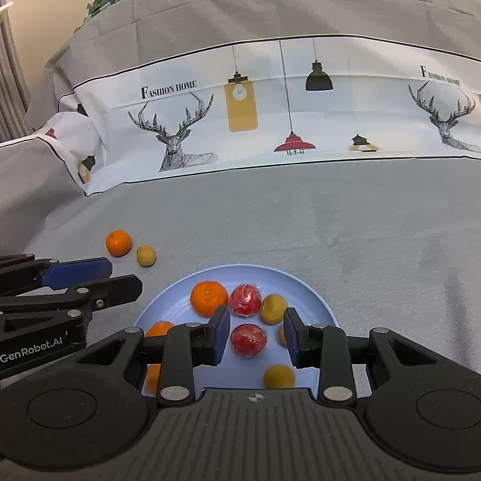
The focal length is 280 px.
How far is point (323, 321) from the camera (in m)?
0.240
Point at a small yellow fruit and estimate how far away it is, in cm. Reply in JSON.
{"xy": [145, 254], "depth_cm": 33.6}
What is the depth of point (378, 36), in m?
0.409
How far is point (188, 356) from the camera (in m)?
0.075
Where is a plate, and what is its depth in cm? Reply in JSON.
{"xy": [236, 373], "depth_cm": 23.1}
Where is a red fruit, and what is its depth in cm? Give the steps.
Location: (248, 338)
Opposite edges: (249, 323), (249, 358)
Apparent size = 358 - 323 = 35 px
Real size ≈ 3.0 cm
Depth = focal length × real size / apparent size = 280 × 3.0 / 35 = 24.0 cm
